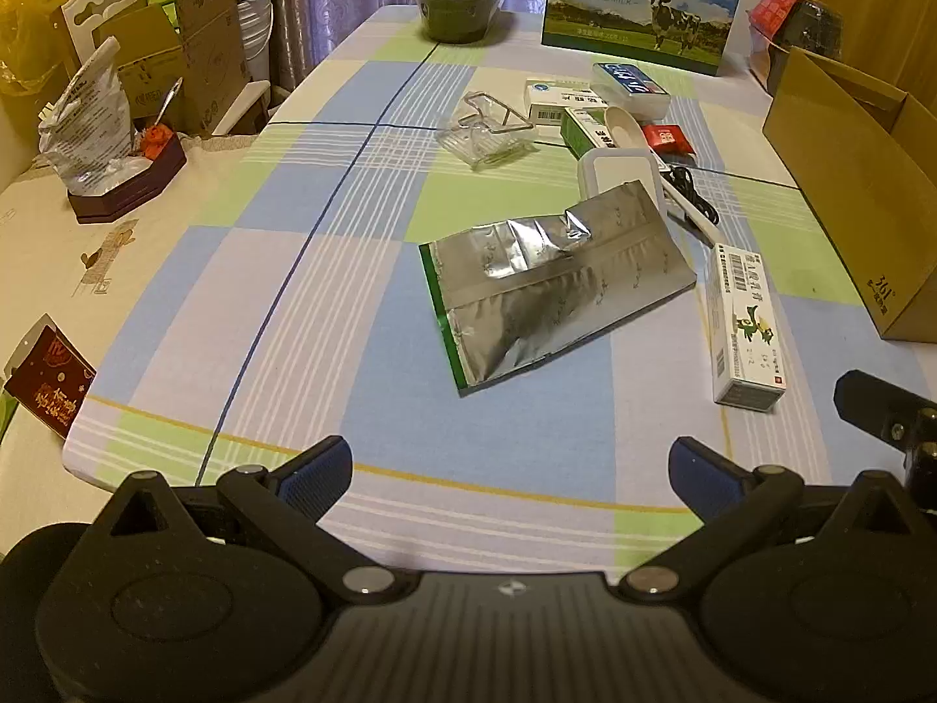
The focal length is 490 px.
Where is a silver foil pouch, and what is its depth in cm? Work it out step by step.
Location: (522, 289)
Opposite edges: (537, 217), (580, 342)
Span in pixels = √((580 − 537)² + (342 − 217)²) = 132 px
Real span ≈ 7.9 cm
Distance = focal length × real span ÷ span in pixels = 490 × 7.9 ÷ 132 = 29.3 cm
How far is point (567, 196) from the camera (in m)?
0.400
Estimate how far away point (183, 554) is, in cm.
5.5
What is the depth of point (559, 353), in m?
0.293
